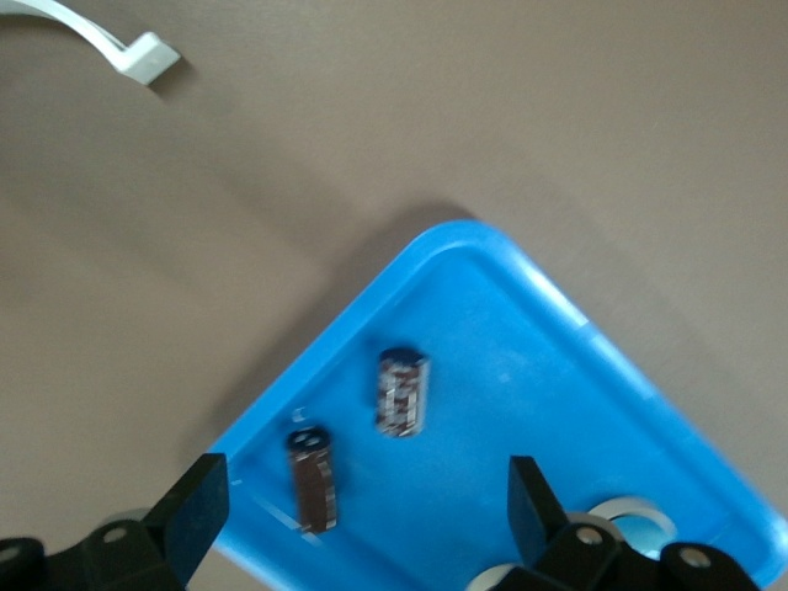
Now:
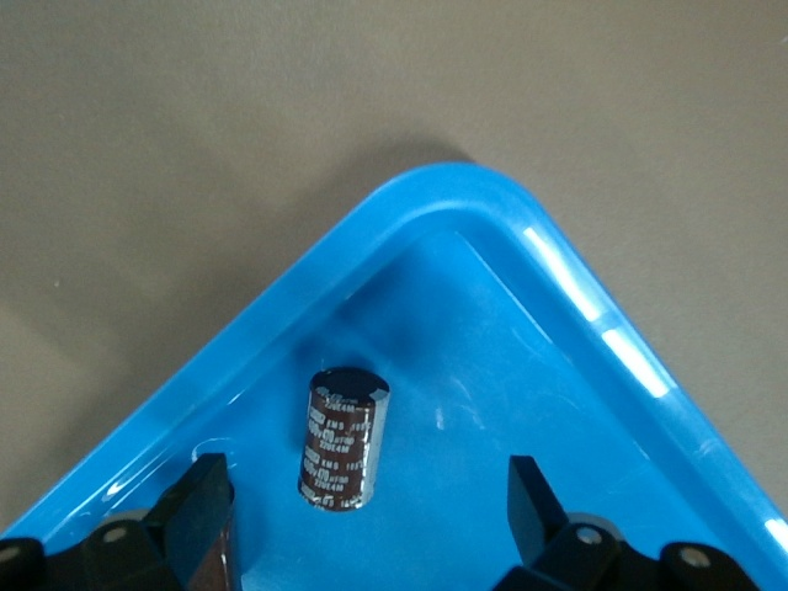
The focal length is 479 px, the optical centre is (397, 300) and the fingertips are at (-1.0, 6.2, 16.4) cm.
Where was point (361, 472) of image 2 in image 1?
[415, 411]
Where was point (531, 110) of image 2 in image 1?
[503, 179]
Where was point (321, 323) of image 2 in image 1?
[381, 322]
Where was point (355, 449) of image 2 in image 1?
[410, 395]
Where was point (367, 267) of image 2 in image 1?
[410, 285]
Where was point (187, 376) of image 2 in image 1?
[296, 367]
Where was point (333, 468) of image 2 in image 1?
[396, 409]
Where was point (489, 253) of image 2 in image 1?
[485, 270]
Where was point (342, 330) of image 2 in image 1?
[395, 324]
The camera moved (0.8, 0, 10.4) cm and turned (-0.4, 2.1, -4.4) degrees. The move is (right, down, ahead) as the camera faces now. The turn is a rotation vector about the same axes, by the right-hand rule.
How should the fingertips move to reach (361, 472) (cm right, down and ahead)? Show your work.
In image 1: (415, 411)
Lens distortion: small
Without the rotation = (415, 411) rotated by (0.4, -2.1, 4.4) degrees = (389, 408)
Disparity in y = 408 - 472 = -64 px
Pixels from centre = 408 - 300 = 108 px
Depth = (focal length * move down - pixels from centre * move ahead) / disparity = (479 * 0 - 108 * 10.4) / (-64) = (0 - 1123.2) / (-64) = -1123.2 / (-64) = 17.6 cm
Right of the camera = (x - centre x) * depth / focal length = (361 - 397) * 17.6 / 479 = -1.3 cm
Down from the camera = (y - centre y) * depth / focal length = (472 - 300) * 17.6 / 479 = 6.3 cm
From the fingertips = (right, down, depth) - fingertips = (-1.3, 6.3, 17.6) - (-1.0, 6.2, 16.4) = (-0.3, 0.1, 1.2) cm
Is that point where the fingertips would close? maybe
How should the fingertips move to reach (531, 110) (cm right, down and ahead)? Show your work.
In image 1: (503, 179)
Lens distortion: small
Without the rotation = (503, 179) rotated by (0.4, -2.1, 4.4) degrees = (494, 184)
Disparity in y = 184 - 110 = 74 px
Pixels from centre = 184 - 300 = -116 px
Depth = (focal length * move down - pixels from centre * move ahead) / disparity = (479 * 0 - (-116) * 10.4) / 74 = (0 - (-1206.4)) / 74 = 1206.4 / 74 = 16.3 cm
Right of the camera = (x - centre x) * depth / focal length = (531 - 397) * 16.3 / 479 = 4.6 cm
Down from the camera = (y - centre y) * depth / focal length = (110 - 300) * 16.3 / 479 = -6.5 cm
From the fingertips = (right, down, depth) - fingertips = (4.6, -6.5, 16.3) - (-1.0, 6.2, 16.4) = (5.6, -12.7, -0.1) cm
Is that point where the fingertips would close? no
